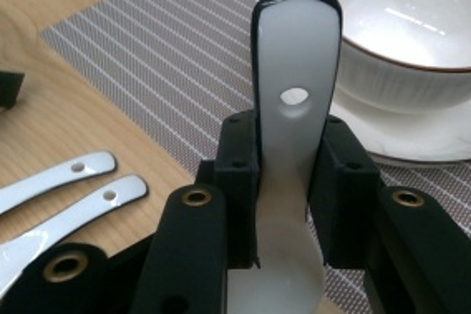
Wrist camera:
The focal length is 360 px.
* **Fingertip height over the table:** 3.5in.
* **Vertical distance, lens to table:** 7.2in.
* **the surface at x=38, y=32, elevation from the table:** 0.0in.
